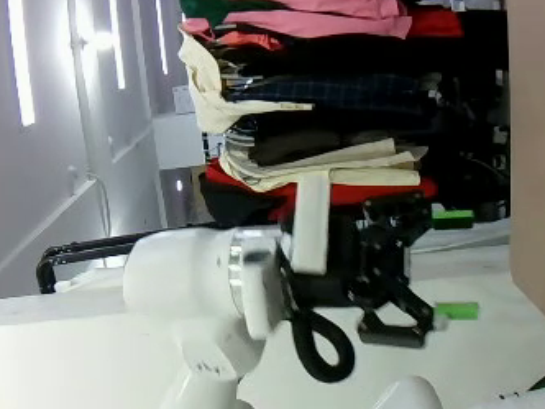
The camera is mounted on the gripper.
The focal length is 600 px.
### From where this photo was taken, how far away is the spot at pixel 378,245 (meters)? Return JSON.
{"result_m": 0.5}

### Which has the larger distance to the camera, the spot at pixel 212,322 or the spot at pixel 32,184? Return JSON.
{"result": "spot at pixel 32,184"}

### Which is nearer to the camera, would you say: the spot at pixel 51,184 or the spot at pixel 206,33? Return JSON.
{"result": "spot at pixel 206,33"}

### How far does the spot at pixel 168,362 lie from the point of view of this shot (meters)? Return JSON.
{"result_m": 1.9}

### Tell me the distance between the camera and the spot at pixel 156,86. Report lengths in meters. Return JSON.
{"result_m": 5.4}

